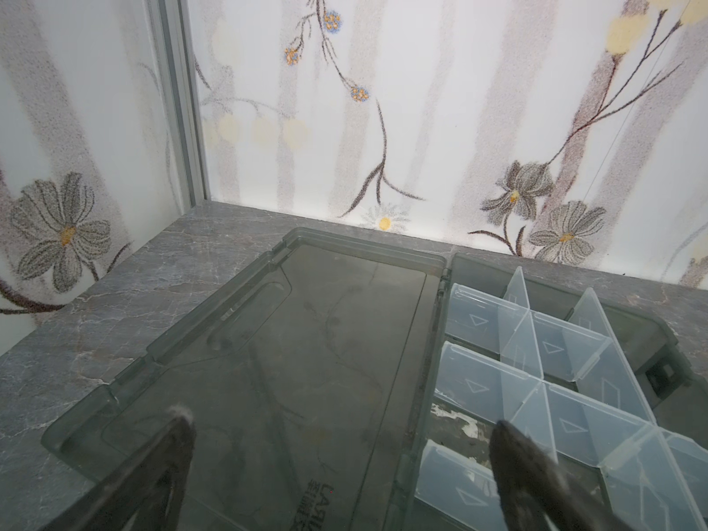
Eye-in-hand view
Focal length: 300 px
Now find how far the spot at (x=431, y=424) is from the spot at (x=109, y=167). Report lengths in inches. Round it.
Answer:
Around 16 in
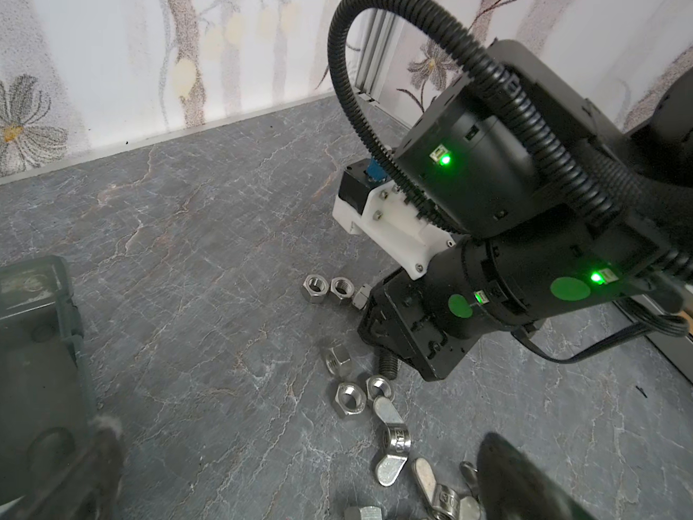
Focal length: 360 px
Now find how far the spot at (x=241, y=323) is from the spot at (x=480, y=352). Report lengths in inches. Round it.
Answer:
Around 9 in
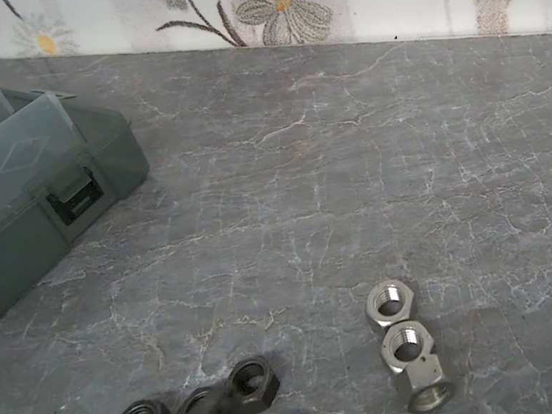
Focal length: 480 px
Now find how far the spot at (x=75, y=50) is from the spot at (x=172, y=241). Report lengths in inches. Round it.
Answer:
Around 14 in
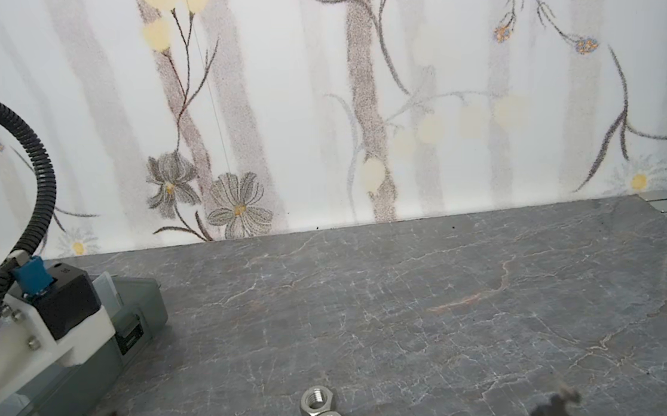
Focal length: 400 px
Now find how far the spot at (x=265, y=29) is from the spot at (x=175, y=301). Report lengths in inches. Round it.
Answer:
Around 13 in
